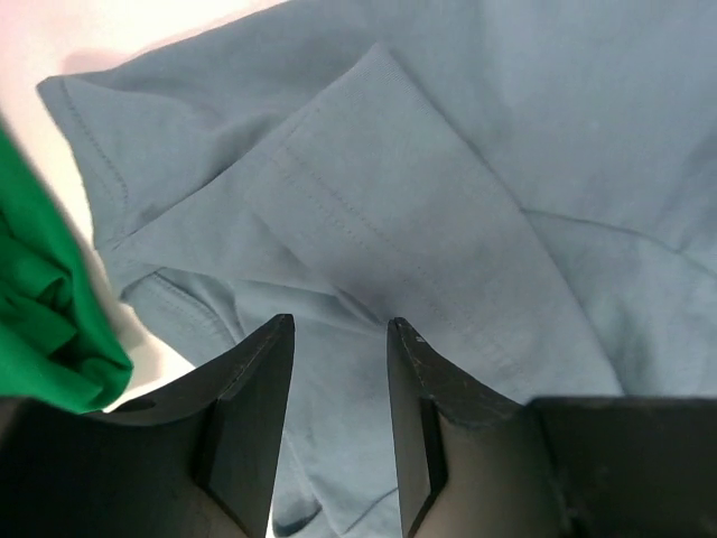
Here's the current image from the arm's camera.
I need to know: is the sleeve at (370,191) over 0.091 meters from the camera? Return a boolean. true
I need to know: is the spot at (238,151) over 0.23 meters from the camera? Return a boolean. false
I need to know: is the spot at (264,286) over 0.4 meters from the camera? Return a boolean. false
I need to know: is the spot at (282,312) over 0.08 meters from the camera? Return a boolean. true
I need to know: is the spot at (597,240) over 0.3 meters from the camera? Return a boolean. false
